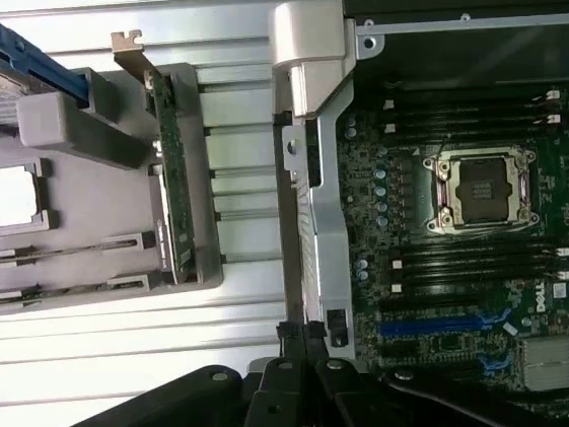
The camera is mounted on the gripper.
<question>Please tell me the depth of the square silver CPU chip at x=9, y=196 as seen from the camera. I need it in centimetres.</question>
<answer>34.1</answer>
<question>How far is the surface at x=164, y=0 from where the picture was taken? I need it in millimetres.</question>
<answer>362</answer>
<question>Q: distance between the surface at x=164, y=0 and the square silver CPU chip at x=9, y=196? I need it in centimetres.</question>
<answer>22.2</answer>
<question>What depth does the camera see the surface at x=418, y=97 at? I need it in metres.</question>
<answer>0.356</answer>
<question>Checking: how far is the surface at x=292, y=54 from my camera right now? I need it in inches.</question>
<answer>8.0</answer>
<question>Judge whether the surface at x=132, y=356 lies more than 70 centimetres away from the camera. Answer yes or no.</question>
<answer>no</answer>
